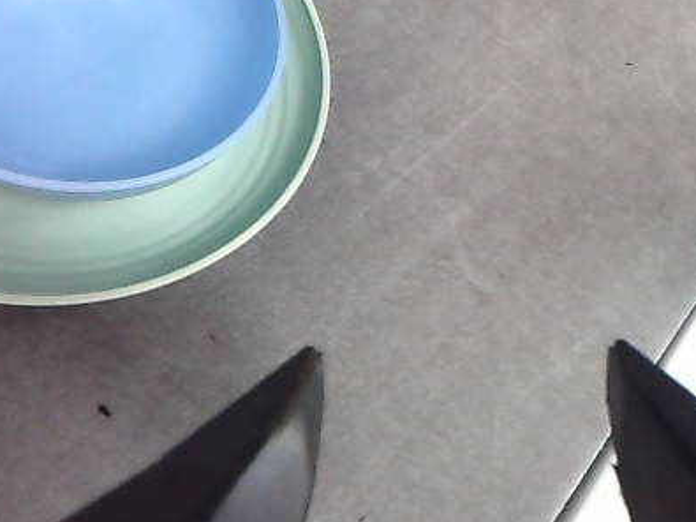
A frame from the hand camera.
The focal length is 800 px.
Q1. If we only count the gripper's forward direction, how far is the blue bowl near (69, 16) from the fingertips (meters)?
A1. It's 0.194 meters.

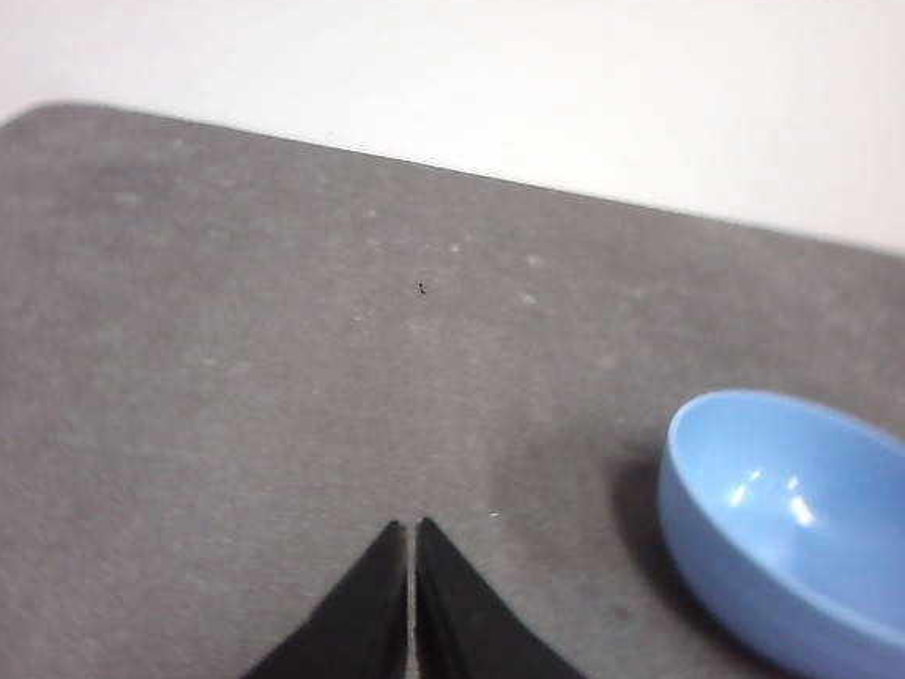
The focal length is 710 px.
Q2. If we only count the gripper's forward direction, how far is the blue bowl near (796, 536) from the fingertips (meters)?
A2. It's 0.168 meters.

